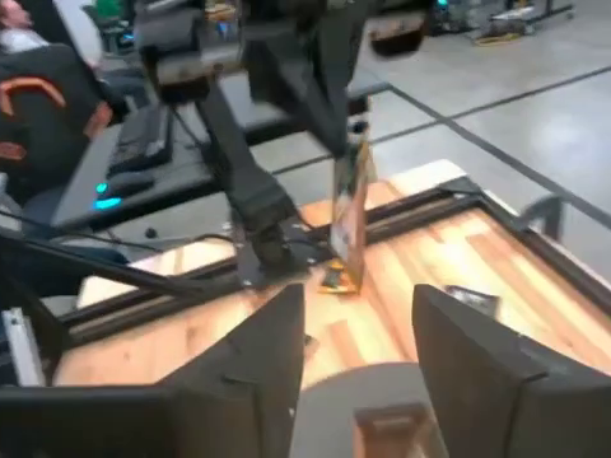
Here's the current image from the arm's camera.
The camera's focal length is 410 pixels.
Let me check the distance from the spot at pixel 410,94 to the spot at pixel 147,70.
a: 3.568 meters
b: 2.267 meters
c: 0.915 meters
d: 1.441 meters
a
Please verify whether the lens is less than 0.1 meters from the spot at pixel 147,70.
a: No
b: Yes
a
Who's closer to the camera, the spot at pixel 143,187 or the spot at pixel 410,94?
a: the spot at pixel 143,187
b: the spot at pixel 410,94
a
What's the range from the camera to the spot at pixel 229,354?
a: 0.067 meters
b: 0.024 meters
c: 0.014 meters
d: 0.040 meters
a
